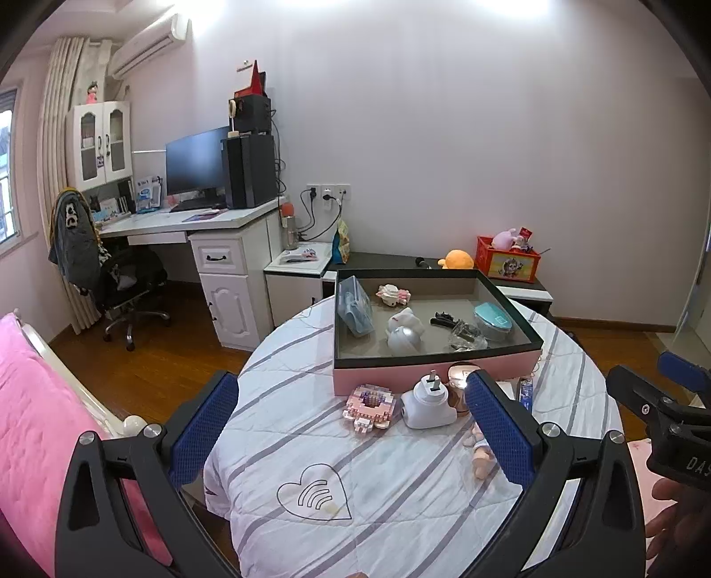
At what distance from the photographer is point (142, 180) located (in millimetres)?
1599

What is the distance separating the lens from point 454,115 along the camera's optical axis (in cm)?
114.0

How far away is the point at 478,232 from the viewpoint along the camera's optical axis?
1416 mm

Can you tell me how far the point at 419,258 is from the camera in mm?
1442

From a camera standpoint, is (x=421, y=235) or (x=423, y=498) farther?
(x=421, y=235)

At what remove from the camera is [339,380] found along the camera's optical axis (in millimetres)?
304

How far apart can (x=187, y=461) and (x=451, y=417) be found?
0.272m

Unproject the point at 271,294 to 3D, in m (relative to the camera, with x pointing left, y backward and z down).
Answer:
(0.406, -1.392, 0.007)

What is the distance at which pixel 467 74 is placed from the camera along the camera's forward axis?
1.002 m

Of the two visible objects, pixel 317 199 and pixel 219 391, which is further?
pixel 317 199

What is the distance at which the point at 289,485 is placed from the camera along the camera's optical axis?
20.8cm

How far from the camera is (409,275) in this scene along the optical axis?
50.2cm

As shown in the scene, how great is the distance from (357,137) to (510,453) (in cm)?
151.2

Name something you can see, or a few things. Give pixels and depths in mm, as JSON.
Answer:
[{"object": "striped cloth", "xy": [310, 444], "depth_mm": 251}, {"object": "silver ball", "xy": [402, 340], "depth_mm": 343}, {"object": "monitor", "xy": [195, 160], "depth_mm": 1331}, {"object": "office chair", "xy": [129, 284], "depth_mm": 1288}, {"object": "pink brick toy", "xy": [371, 405], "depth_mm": 290}]

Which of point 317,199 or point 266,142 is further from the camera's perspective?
point 317,199

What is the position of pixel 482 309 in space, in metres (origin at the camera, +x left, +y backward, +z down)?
(-0.214, -0.404, 0.026)

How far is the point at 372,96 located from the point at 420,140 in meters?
0.353

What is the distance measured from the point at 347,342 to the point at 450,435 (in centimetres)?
20.1
